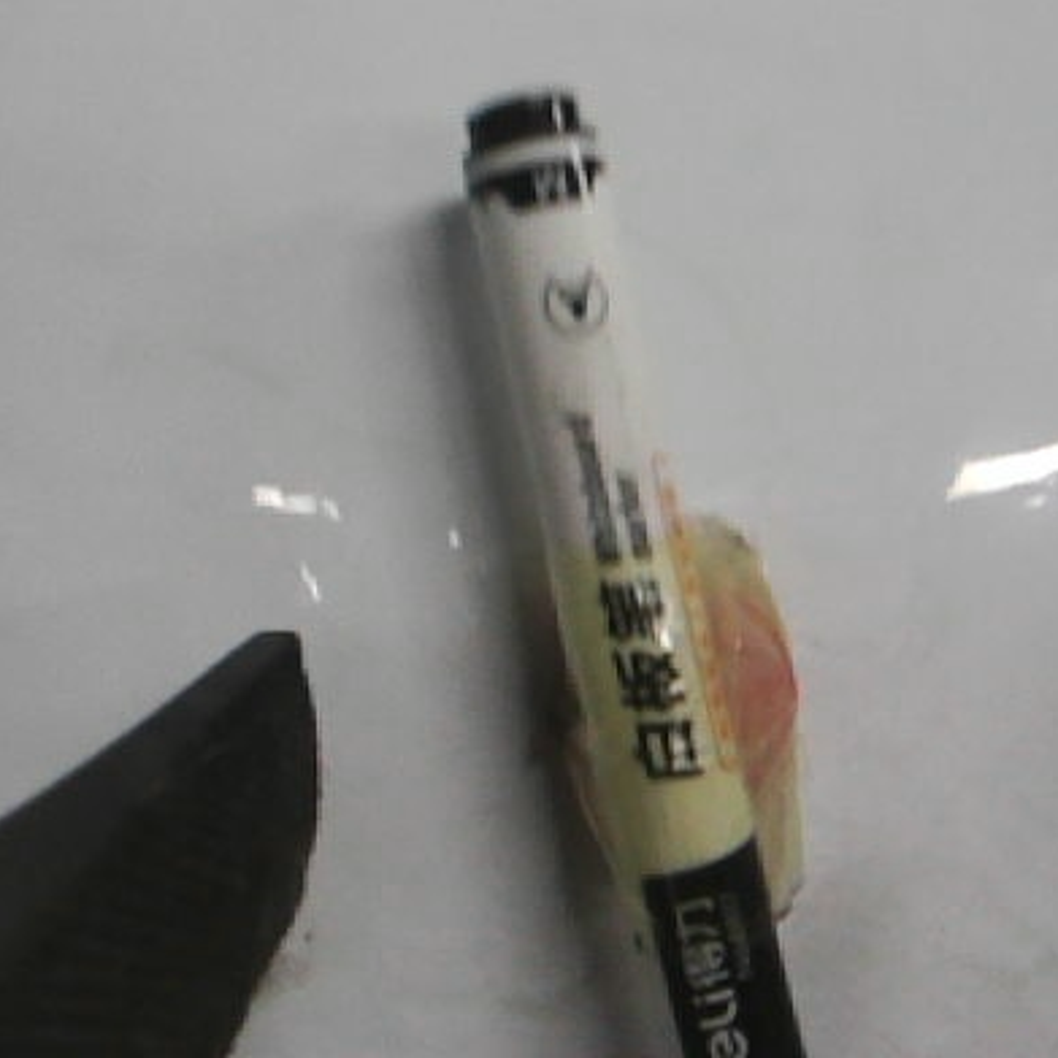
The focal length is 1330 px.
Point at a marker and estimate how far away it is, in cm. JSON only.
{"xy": [658, 731], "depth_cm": 13.9}
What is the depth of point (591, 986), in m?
0.161
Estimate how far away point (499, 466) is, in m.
0.161
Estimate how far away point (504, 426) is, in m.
0.161
